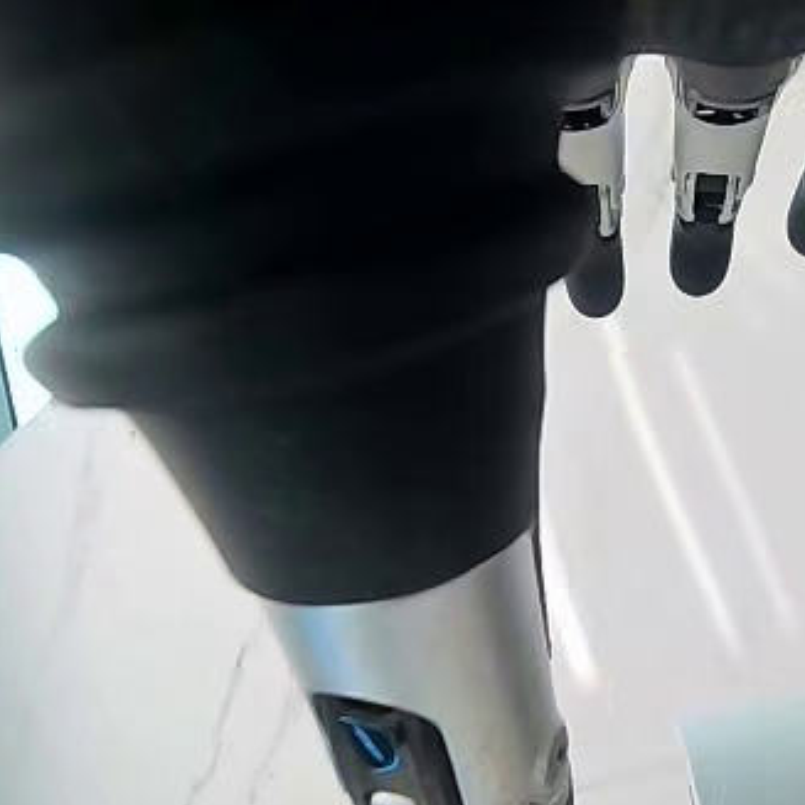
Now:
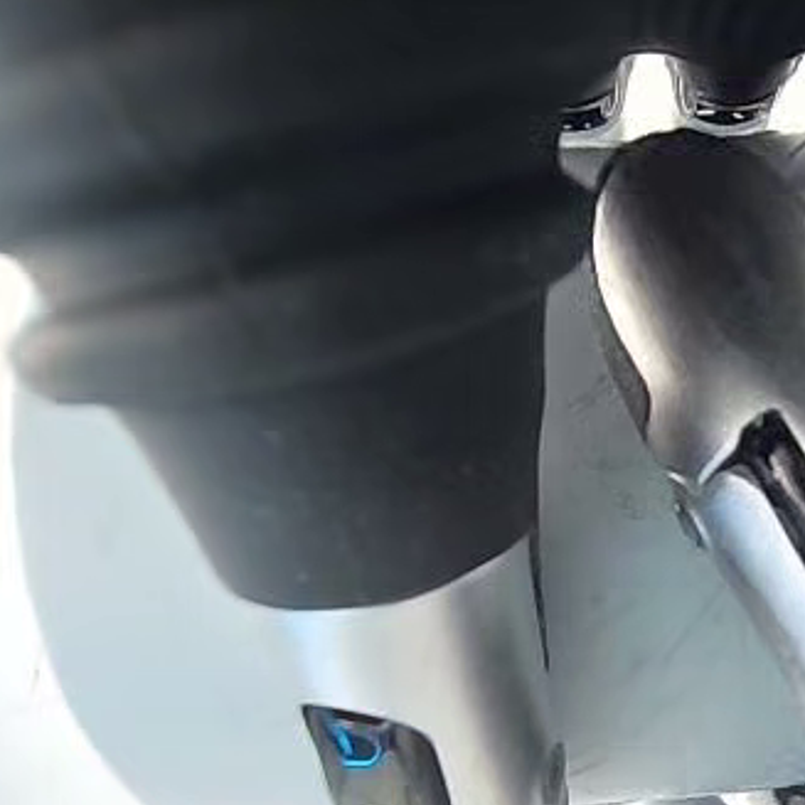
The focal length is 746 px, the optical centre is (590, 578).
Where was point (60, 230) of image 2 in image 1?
on the gripper
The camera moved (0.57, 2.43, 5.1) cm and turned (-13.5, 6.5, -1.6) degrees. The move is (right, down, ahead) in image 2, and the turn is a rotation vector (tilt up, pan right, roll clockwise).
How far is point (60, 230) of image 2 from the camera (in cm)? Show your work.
Match in image 1: it moves with the camera, so can't triangulate
Estimated depth ≈ 4.9 cm
